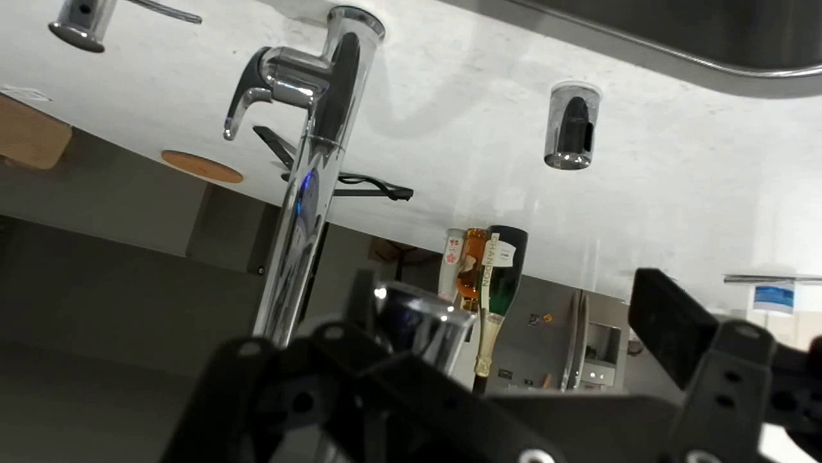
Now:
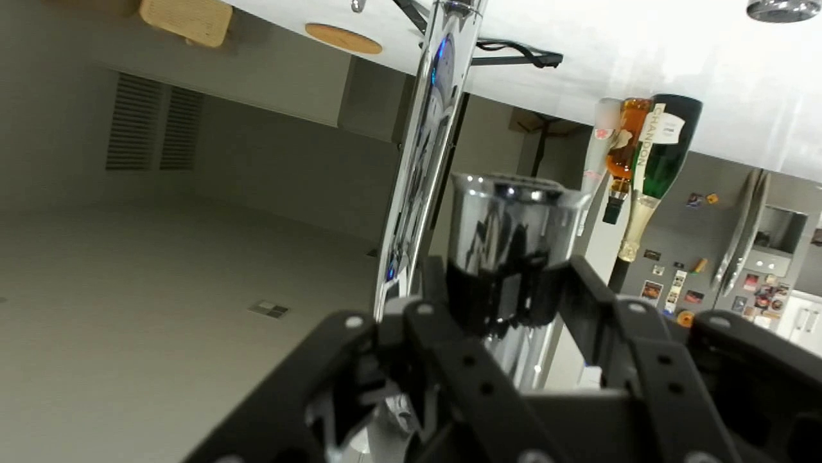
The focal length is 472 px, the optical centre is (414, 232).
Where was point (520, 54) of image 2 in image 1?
[376, 188]
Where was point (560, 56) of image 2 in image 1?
[411, 191]
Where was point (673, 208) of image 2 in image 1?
[518, 328]
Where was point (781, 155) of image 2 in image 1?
[593, 278]
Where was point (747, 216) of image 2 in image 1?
[576, 333]
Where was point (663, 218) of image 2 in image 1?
[510, 338]
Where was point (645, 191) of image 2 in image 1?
[491, 310]
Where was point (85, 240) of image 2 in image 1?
out of view
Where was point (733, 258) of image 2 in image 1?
[571, 372]
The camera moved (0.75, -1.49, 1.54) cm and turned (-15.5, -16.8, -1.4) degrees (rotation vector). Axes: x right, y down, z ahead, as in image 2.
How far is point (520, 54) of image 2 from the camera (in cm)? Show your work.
Match in image 1: (376, 188)
Lens distortion: small
Without the rotation = (376, 188) rotated by (15.5, 16.8, 1.4) degrees = (522, 50)
Shift in y = 50 − 54 = -4 px, too small to triangulate
Estimated depth ≈ 85.4 cm
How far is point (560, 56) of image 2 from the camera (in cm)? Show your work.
Match in image 1: (411, 191)
Lens distortion: small
Without the rotation = (411, 191) rotated by (15.5, 16.8, 1.4) degrees = (562, 52)
Shift in y = 52 − 56 = -4 px, too small to triangulate
Estimated depth ≈ 82.8 cm
